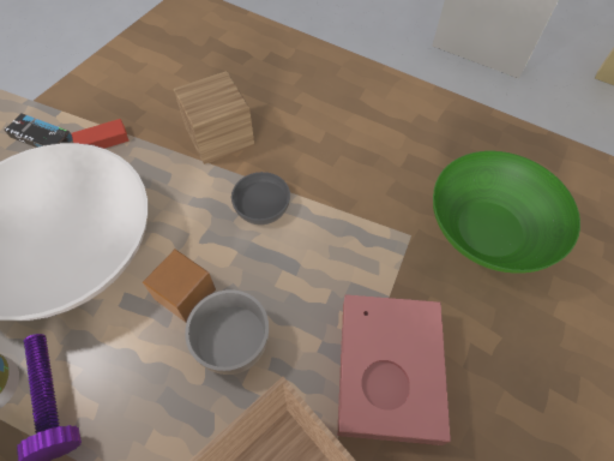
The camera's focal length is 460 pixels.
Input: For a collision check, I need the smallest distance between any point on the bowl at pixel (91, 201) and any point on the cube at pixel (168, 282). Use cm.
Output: 1.9 centimeters
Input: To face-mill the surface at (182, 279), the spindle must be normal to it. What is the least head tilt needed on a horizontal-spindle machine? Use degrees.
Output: 90°
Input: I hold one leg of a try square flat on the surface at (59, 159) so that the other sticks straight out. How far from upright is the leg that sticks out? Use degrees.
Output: 63°
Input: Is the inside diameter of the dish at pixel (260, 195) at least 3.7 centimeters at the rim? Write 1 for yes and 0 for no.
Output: 1
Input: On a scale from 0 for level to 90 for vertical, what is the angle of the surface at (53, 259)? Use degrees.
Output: 0°
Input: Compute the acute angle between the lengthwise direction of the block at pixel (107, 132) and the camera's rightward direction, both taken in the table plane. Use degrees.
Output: 24°
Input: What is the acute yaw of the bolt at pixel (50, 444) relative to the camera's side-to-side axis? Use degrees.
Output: 66°
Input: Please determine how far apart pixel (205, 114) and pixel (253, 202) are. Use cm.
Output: 9.3 centimeters
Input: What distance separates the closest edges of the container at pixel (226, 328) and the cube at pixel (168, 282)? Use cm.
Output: 0.8 centimeters
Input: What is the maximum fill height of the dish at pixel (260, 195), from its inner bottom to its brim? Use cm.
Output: 1.1 centimeters
